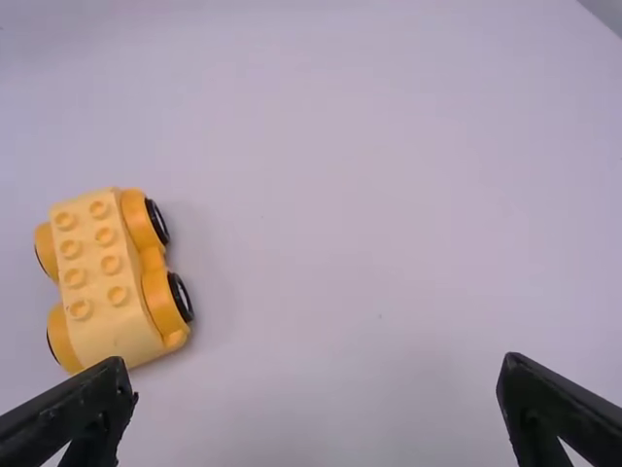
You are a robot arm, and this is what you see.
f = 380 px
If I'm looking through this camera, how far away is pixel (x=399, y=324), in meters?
0.206

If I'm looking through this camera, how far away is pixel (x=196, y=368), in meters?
0.192

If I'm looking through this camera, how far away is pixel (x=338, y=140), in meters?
0.260

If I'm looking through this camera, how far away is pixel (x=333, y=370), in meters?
0.194

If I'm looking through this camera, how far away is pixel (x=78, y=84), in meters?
0.274

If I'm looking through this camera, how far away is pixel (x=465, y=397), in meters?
0.191

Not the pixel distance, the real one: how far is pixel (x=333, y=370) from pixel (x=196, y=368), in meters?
0.070

